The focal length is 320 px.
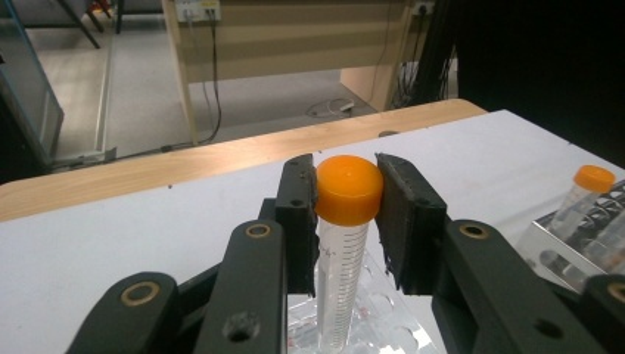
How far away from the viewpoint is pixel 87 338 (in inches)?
1.88

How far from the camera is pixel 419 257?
0.261 feet

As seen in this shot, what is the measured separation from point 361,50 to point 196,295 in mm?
1782

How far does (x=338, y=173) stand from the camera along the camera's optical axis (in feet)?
0.293

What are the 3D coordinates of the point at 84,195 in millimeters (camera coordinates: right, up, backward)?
(-271, -22, -378)

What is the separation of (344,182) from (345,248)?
2.2cm

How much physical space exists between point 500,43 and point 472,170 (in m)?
1.056

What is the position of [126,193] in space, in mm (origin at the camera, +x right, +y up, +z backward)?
(-225, -20, -386)

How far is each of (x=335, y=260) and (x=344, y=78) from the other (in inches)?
93.20

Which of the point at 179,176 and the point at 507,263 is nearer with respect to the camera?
the point at 507,263

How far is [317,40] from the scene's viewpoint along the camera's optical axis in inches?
61.73

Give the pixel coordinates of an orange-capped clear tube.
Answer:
(339, 244)

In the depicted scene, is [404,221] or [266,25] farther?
[266,25]

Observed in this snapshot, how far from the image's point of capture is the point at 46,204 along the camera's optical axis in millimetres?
362

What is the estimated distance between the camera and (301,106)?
2058mm

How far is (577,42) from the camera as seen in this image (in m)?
0.967

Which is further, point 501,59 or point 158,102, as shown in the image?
point 158,102

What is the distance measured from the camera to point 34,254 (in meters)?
0.288
